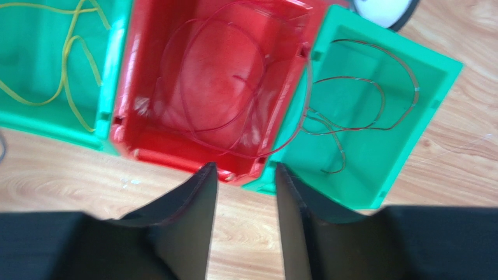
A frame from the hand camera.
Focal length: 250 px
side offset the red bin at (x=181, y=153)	6.2cm left.
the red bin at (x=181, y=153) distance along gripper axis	6.2cm.
